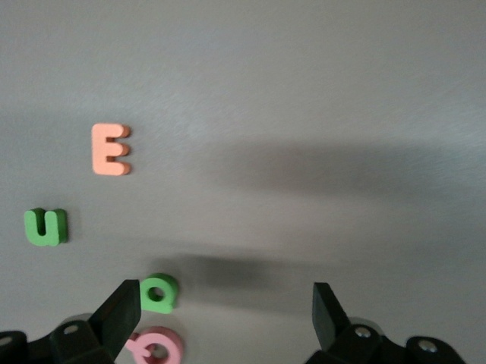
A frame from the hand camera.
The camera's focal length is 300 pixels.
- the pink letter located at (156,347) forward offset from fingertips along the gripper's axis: 0.036 m
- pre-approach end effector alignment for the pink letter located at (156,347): left: 0.052 m / down: 0.056 m
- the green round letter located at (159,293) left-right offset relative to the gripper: left: 0.048 m
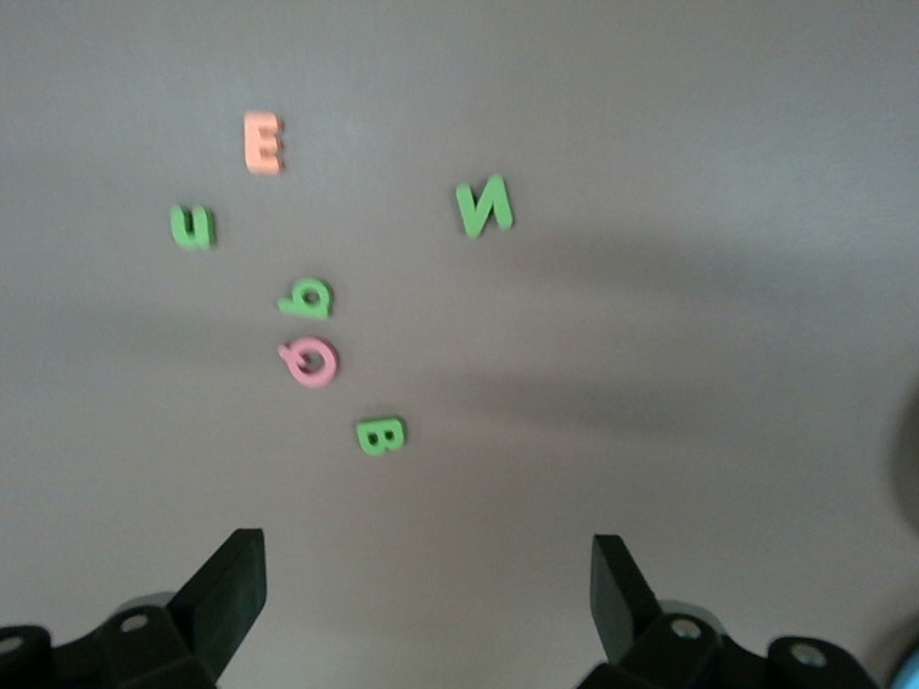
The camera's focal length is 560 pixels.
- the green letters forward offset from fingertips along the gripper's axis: 0.209 m
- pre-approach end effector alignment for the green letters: left: 0.092 m / up: 0.079 m
